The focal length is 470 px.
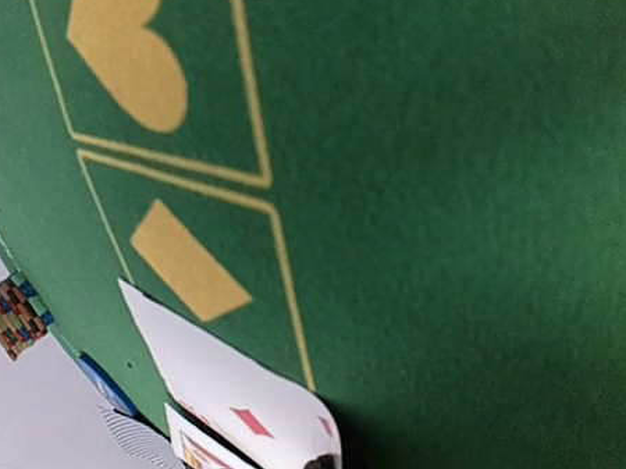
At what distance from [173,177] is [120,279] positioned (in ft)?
0.185

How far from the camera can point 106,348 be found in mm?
179

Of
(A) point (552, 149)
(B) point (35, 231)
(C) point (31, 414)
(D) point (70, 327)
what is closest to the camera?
(A) point (552, 149)

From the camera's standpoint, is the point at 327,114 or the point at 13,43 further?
the point at 13,43

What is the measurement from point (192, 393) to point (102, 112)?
8.6 centimetres

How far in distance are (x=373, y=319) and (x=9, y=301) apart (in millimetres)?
231

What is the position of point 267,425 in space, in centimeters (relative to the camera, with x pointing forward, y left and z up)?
(10.6, 1.1, -4.6)

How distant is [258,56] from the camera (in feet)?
0.158

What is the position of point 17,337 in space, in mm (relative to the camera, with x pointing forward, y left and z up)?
(213, 159, -54)

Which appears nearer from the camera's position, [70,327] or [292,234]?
[292,234]

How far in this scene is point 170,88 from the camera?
0.060 meters

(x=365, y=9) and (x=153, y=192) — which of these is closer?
(x=365, y=9)

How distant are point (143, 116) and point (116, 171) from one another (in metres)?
0.020

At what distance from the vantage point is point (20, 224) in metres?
0.164

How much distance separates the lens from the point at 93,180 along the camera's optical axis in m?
0.092

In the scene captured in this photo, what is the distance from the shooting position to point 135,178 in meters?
0.080

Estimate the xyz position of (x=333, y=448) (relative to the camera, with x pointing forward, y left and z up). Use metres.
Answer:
(0.088, -0.004, -0.043)

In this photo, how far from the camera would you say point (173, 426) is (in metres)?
0.160

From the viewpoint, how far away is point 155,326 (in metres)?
0.119

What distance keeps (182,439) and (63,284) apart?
0.075m

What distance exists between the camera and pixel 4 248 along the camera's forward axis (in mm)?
220

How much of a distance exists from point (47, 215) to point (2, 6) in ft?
0.222

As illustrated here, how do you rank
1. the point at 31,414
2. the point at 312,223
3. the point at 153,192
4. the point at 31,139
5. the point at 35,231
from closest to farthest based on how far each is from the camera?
the point at 312,223
the point at 153,192
the point at 31,139
the point at 35,231
the point at 31,414
